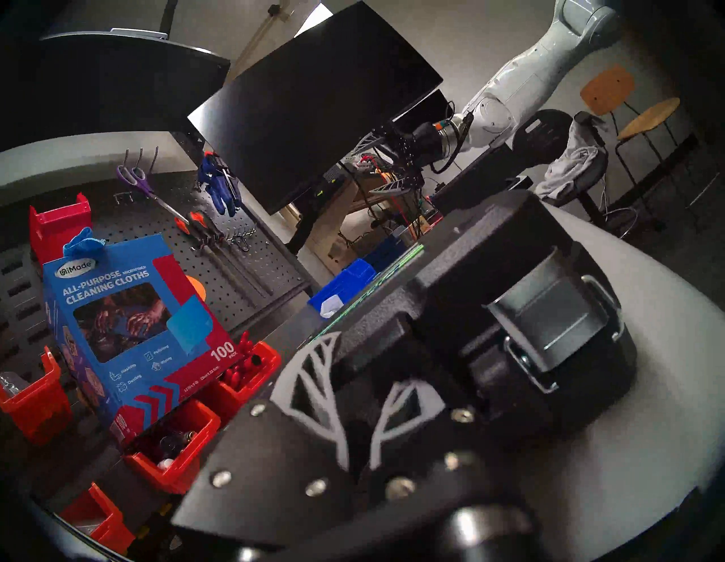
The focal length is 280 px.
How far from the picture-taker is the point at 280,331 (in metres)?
0.663

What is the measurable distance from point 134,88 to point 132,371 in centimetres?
73.4

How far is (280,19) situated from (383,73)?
2.152 feet

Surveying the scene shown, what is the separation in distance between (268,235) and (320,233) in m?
0.296

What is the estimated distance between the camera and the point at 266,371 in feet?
1.352

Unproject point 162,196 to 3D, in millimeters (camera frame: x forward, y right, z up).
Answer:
(673, -535, 231)

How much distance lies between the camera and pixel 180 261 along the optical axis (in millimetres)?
612

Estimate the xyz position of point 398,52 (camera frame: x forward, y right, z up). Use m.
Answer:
(0.677, 0.102, 0.633)

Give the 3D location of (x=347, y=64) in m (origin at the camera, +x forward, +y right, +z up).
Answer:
(0.667, -0.039, 0.579)

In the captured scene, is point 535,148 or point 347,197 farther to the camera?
point 535,148

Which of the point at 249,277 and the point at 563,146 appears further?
the point at 563,146

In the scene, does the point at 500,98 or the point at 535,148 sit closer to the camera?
the point at 500,98

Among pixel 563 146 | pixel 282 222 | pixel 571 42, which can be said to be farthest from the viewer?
pixel 563 146

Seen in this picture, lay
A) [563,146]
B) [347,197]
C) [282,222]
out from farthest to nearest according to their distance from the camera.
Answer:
[563,146]
[282,222]
[347,197]

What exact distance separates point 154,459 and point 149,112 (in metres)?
0.884

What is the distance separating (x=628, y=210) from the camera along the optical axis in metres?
1.469

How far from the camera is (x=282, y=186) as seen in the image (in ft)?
2.215

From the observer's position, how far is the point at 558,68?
405mm

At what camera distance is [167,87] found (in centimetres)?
64.3

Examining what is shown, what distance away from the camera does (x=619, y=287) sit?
0.170 meters

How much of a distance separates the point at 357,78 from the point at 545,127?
147.3 cm

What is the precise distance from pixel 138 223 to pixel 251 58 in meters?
0.896

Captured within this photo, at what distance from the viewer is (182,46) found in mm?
569
